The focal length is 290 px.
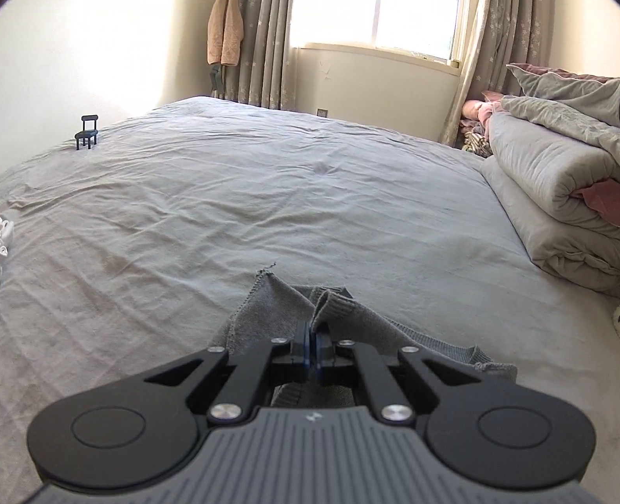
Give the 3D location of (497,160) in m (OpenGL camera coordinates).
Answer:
(0.546, 0.269, -0.693)

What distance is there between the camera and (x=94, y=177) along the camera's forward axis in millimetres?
510

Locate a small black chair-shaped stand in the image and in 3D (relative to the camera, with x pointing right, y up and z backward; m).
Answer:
[87,131], at (-0.774, 0.421, -0.724)

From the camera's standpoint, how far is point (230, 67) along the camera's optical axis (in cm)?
205.3

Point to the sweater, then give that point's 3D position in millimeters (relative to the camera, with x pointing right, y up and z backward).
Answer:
[278,307], at (-29, -50, -261)

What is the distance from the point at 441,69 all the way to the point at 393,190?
1.853 metres

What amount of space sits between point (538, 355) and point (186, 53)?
2636mm

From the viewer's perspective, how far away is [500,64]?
4.657 feet

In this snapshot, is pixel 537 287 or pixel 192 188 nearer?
pixel 537 287

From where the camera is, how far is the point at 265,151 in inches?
27.79

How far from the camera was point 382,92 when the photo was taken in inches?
77.24

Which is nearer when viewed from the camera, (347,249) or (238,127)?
(347,249)

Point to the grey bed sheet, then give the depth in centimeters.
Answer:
(270, 185), 52.5 centimeters

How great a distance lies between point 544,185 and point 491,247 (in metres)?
0.166

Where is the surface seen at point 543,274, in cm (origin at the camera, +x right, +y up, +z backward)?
(40.7, -3.7, -38.5)

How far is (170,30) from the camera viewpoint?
1.531 m

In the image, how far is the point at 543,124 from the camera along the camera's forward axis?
50.4cm

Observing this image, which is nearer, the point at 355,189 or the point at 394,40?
the point at 355,189

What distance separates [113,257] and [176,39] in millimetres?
2253

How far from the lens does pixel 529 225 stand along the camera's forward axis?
450mm
